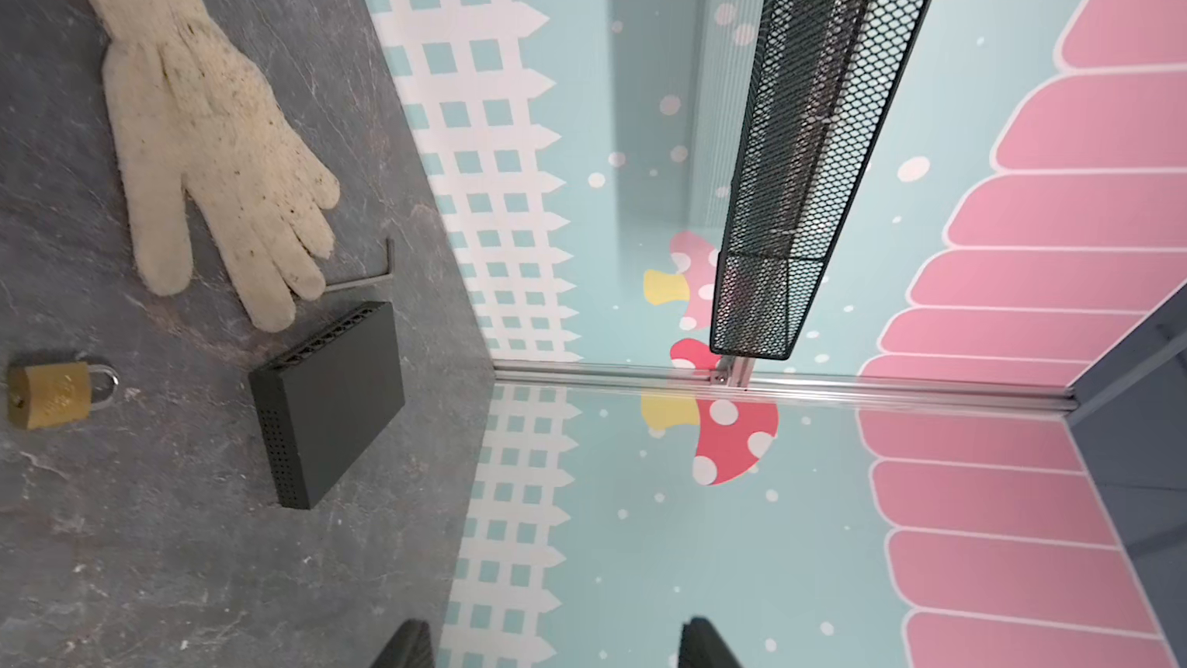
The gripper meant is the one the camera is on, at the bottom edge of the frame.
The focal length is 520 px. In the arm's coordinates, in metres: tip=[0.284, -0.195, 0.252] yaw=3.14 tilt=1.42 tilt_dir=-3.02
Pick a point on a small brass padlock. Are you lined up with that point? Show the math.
Small brass padlock: pixel (53, 399)
Spot straight below the gripper: left of the image
Offset right in the image ≈ 0.099 m
Offset up in the image ≈ -0.012 m
Image right, in the arm's axes = (cos(yaw), sin(yaw)) = (cos(3.14), sin(3.14)) = (-1.000, 0.002)
Image up, in the arm's axes = (-sin(yaw), cos(yaw)) = (-0.002, -1.000)
Move = offset right × image right + offset up × image up = 0.099 × (-1.000, 0.002) + (-0.012) × (-0.002, -1.000) = (-0.099, 0.012) m
Goal = tip + move = (0.284, -0.195) + (-0.099, 0.012) = (0.185, -0.183) m
Distance to move = √((-0.099)² + 0.012²) = 0.100 m
Lined up (within 0.02 m)? 0.100 ≥ 0.02, so no
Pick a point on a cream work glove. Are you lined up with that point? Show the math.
Cream work glove: pixel (203, 133)
Spot straight below the gripper: left of the image
Offset right in the image ≈ 0.211 m
Offset up in the image ≈ 0.090 m
Image right, in the arm's axes = (cos(yaw), sin(yaw)) = (cos(3.14), sin(3.14)) = (-1.000, 0.002)
Image up, in the arm's axes = (-sin(yaw), cos(yaw)) = (-0.002, -1.000)
Move = offset right × image right + offset up × image up = 0.211 × (-1.000, 0.002) + 0.090 × (-0.002, -1.000) = (-0.211, -0.090) m
Goal = tip + move = (0.284, -0.195) + (-0.211, -0.090) = (0.073, -0.285) m
Distance to move = √((-0.211)² + (-0.090)²) = 0.229 m
Lined up (within 0.02 m)? 0.229 ≥ 0.02, so no
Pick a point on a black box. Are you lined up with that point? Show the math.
Black box: pixel (327, 393)
Spot straight below the gripper: left of the image
Offset right in the image ≈ 0.260 m
Offset up in the image ≈ -0.078 m
Image right, in the arm's axes = (cos(yaw), sin(yaw)) = (cos(3.14), sin(3.14)) = (-1.000, 0.002)
Image up, in the arm's axes = (-sin(yaw), cos(yaw)) = (-0.002, -1.000)
Move = offset right × image right + offset up × image up = 0.260 × (-1.000, 0.002) + (-0.078) × (-0.002, -1.000) = (-0.260, 0.079) m
Goal = tip + move = (0.284, -0.195) + (-0.260, 0.079) = (0.024, -0.116) m
Distance to move = √((-0.260)² + 0.079²) = 0.272 m
Lined up (within 0.02 m)? 0.272 ≥ 0.02, so no
